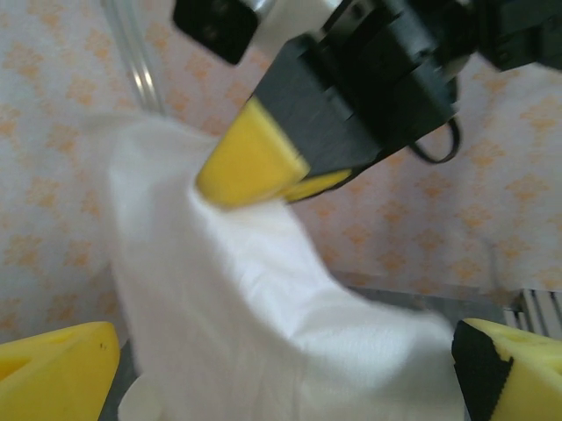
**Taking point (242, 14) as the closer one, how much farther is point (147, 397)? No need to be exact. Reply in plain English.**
From the camera, point (147, 397) is more distant than point (242, 14) by 25 cm.

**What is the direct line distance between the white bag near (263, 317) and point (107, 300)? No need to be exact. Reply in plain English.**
A string stretched from the white bag near (263, 317) to point (107, 300) would measure 68 cm.

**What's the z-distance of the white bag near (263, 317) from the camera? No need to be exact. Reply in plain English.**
The distance between the lens and the white bag near (263, 317) is 10 cm.

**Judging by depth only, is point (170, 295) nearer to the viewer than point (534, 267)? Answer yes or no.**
Yes

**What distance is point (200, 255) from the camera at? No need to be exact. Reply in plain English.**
The camera's distance to point (200, 255) comes out to 12 cm.

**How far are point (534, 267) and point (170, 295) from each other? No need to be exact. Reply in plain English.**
A string stretched from point (534, 267) to point (170, 295) would measure 72 cm.

